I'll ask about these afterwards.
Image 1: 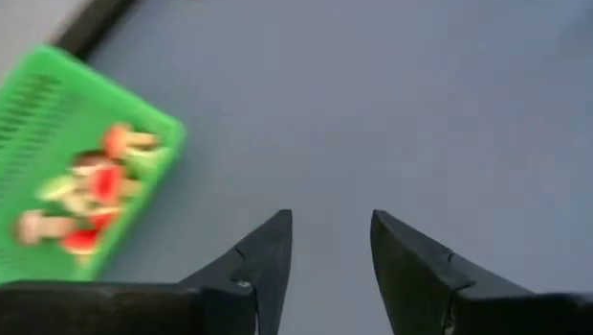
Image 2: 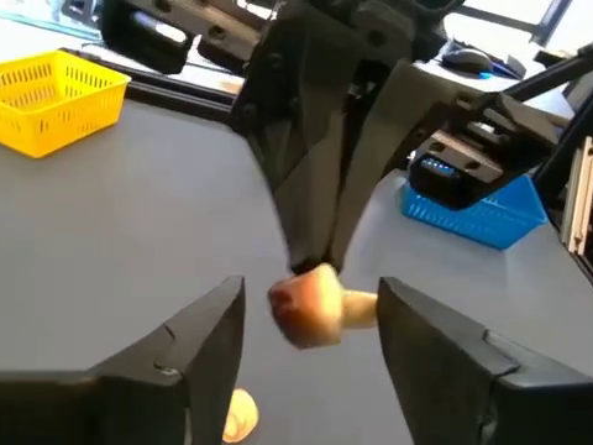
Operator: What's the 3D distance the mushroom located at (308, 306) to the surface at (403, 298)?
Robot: The surface at (403, 298) lies at a distance from the mushroom located at (308, 306) of about 2.4 centimetres.
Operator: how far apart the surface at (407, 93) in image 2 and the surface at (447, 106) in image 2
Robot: The distance separating the surface at (407, 93) in image 2 and the surface at (447, 106) in image 2 is roughly 1.7 centimetres.
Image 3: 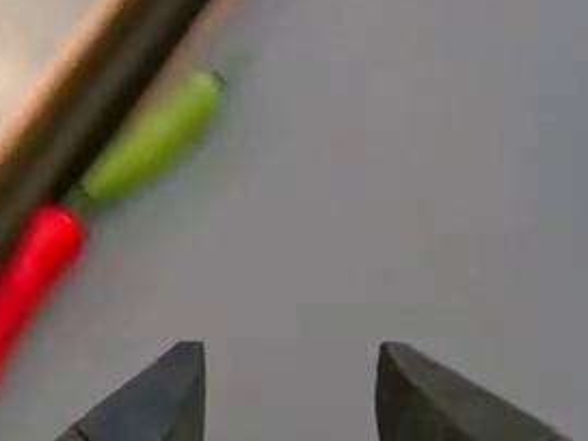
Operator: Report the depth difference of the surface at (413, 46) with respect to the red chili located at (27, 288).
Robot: The offset in depth of the surface at (413, 46) relative to the red chili located at (27, 288) is 5.0 centimetres.
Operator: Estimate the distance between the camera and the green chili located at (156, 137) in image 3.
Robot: The green chili located at (156, 137) in image 3 sits 21.1 centimetres from the camera.
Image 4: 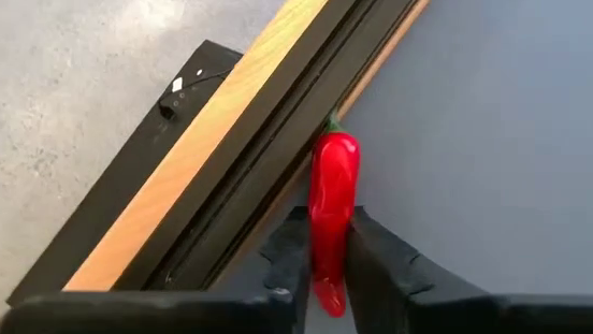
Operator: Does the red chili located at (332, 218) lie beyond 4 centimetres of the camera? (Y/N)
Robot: Y
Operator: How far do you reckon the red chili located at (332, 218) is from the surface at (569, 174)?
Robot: Going straight from the red chili located at (332, 218) to the surface at (569, 174) covers 7.2 centimetres.
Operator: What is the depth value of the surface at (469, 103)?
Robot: From the lens, the surface at (469, 103) is about 10.2 centimetres away.
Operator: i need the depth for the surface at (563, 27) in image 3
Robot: From where the picture was taken, the surface at (563, 27) in image 3 is about 24.3 centimetres away.
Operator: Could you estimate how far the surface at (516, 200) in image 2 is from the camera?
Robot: Along the camera's viewing axis, the surface at (516, 200) in image 2 is 50.9 centimetres out.
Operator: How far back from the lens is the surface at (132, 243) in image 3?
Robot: From the look of it, the surface at (132, 243) in image 3 is 20.9 centimetres from the camera.
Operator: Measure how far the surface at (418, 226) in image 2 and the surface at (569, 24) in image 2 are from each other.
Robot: The segment joining the surface at (418, 226) in image 2 and the surface at (569, 24) in image 2 has a length of 287.7 centimetres.
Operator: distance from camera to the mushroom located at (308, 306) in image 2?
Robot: Seen from the camera, the mushroom located at (308, 306) in image 2 lies at a depth of 10.1 centimetres.
